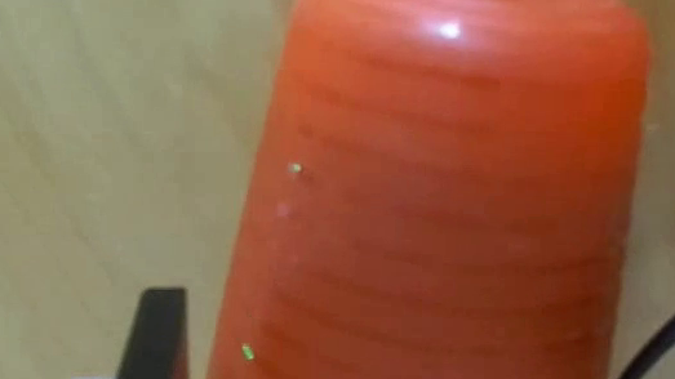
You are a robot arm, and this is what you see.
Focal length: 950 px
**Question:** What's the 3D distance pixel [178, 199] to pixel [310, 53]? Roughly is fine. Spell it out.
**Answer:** Eighty-four millimetres.

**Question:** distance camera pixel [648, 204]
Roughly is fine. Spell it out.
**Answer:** One hundred ninety-seven millimetres.

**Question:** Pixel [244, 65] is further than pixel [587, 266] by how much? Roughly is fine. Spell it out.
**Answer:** Fifty-three millimetres.

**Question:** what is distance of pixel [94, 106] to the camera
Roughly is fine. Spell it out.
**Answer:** Two hundred fifteen millimetres.

